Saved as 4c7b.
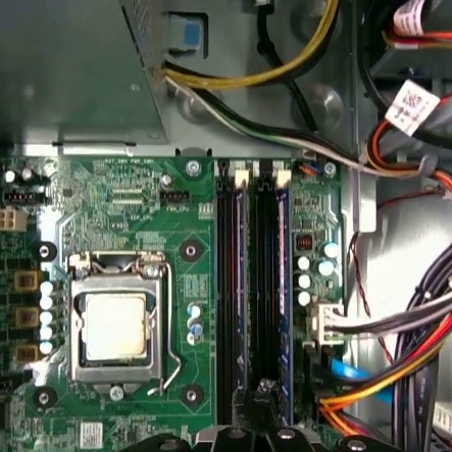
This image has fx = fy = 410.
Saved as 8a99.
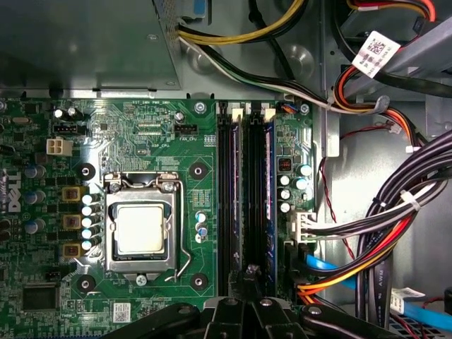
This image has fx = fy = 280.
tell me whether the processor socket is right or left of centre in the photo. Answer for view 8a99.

Left.

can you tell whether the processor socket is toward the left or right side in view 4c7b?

Left.

